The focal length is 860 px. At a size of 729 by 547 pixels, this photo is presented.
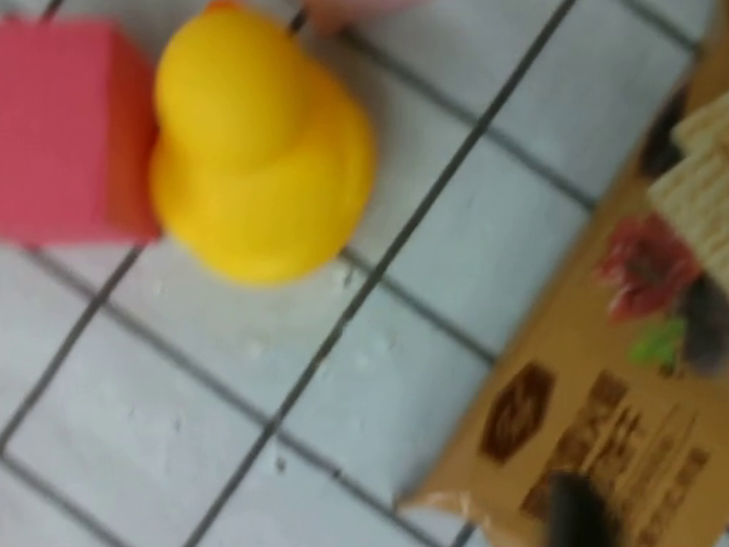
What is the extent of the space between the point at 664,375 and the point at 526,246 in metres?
0.041

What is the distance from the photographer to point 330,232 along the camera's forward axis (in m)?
0.180

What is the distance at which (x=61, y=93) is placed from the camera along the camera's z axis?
0.170 m

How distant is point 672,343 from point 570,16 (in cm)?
7.9

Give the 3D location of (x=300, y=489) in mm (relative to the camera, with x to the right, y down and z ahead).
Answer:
(-14, 49, 192)

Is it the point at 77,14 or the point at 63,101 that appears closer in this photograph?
the point at 63,101

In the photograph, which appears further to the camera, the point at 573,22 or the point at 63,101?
the point at 573,22

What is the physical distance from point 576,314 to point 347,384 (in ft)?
0.177

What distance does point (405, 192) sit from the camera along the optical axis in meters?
0.200

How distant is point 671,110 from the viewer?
0.197 metres

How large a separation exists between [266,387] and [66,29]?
85mm

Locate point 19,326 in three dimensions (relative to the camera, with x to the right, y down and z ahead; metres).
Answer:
(-0.079, 0.012, 0.201)

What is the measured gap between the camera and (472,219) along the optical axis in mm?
198

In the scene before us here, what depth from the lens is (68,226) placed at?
0.552 ft

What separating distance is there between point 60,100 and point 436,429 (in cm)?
10.4

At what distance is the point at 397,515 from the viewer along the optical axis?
0.624 feet

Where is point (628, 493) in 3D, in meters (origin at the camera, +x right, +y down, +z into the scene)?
(0.057, 0.048, 0.185)

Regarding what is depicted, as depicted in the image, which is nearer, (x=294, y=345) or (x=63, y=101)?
(x=63, y=101)

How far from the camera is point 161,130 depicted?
18.9cm

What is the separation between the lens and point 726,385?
0.613ft

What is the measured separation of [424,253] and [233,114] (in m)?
0.057
